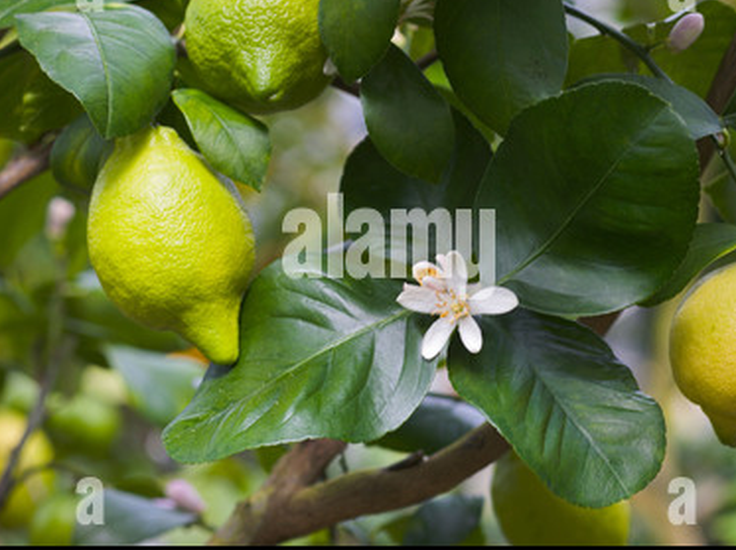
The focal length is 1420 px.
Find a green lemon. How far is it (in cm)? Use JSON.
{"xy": [172, 241], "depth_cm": 54.6}
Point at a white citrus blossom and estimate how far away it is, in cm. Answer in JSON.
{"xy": [452, 302], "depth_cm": 55.2}
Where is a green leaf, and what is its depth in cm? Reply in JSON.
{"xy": [308, 369], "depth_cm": 54.4}
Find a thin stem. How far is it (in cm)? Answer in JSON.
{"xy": [620, 38], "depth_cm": 58.2}
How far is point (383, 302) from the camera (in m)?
0.577
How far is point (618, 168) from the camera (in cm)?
51.7
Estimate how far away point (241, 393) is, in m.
0.542
